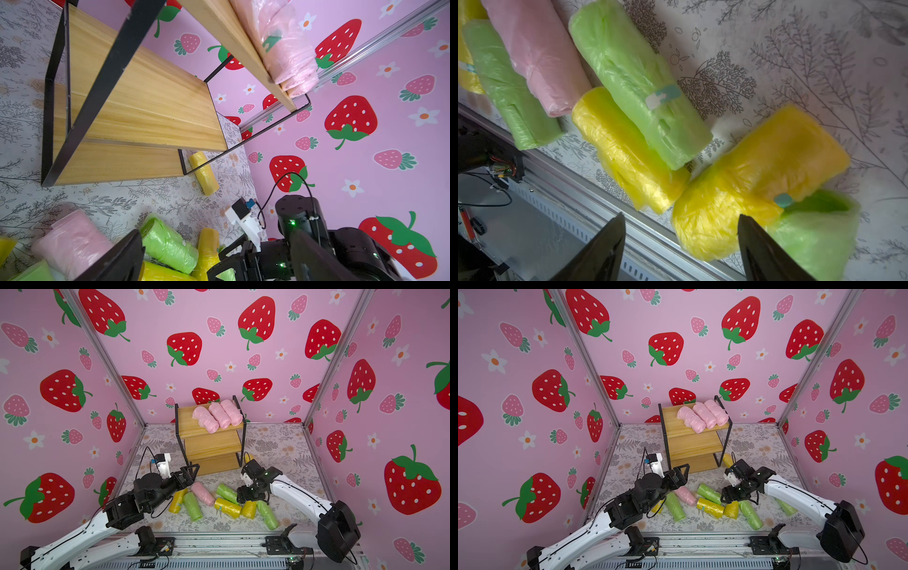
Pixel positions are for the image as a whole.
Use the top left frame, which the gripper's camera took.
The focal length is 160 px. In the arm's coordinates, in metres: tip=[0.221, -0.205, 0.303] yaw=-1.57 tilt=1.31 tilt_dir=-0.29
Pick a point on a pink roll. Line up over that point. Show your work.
Pink roll: pixel (73, 243)
Where the gripper would land: (83, 269)
Gap right in the image ~ -0.032 m
Gap up in the image ~ 0.027 m
Image right, in the arm's axes = (cos(yaw), sin(yaw)) = (cos(-1.57), sin(-1.57)) = (0.001, -1.000)
Image up, in the arm's axes = (-sin(yaw), cos(yaw)) = (1.000, 0.001)
Move = gap right * image right + gap up * image up = -0.032 * (0.001, -1.000) + 0.027 * (1.000, 0.001) = (0.027, 0.032) m
New position = tip + move = (0.221, -0.205) + (0.027, 0.032) = (0.248, -0.173) m
Distance to move = sqrt(0.027**2 + 0.032**2) = 0.042 m
Lined up to begin with (within 0.02 m)? 0.042 >= 0.02, so no
